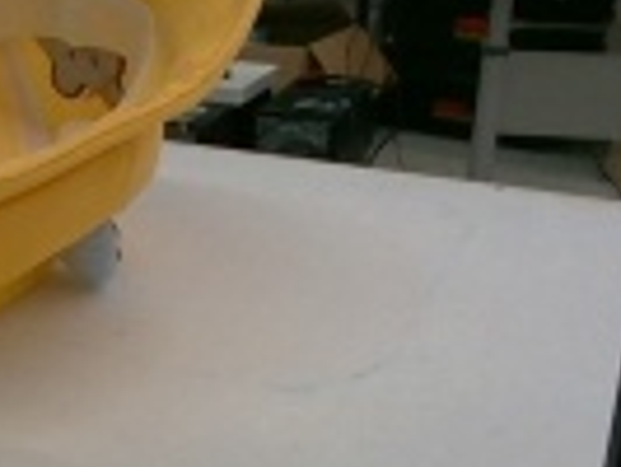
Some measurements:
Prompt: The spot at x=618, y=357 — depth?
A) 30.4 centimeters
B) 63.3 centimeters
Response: A)

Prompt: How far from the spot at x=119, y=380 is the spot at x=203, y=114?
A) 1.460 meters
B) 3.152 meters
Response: A)

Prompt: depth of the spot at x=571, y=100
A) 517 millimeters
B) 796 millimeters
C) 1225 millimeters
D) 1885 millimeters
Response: D)

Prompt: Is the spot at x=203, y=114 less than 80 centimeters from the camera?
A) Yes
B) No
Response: B)

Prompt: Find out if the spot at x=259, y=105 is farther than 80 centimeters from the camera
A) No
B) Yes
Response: B)

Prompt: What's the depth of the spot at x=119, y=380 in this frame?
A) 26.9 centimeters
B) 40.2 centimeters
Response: A)

